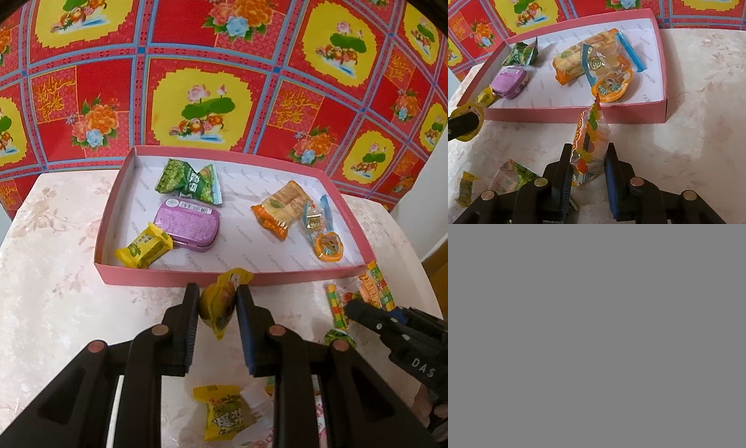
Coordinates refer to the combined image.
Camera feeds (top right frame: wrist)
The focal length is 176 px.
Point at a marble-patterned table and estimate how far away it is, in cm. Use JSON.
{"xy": [732, 139], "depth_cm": 11.0}
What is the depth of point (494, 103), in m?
0.235
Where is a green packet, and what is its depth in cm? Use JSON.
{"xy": [512, 177], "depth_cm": 12.9}
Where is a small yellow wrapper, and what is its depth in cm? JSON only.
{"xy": [466, 188], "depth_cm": 13.6}
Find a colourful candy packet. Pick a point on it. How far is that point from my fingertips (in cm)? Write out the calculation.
Where the fingertips would meet: at (591, 151), depth ≈ 12.9 cm
Colourful candy packet: at (589, 136), depth ≈ 9.8 cm
Forward = object depth − fingertip depth = 9.8 − 12.9 = -3.1 cm
Right of the fingertips ≈ -0.1 cm
Down from the fingertips ≈ -1.7 cm
Straight-line distance = √(forward² + right² + down²) = √((-3.1)² + (-0.1)² + (-1.7)²) = 3.5 cm
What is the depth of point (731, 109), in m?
0.125
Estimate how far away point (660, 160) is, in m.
0.125
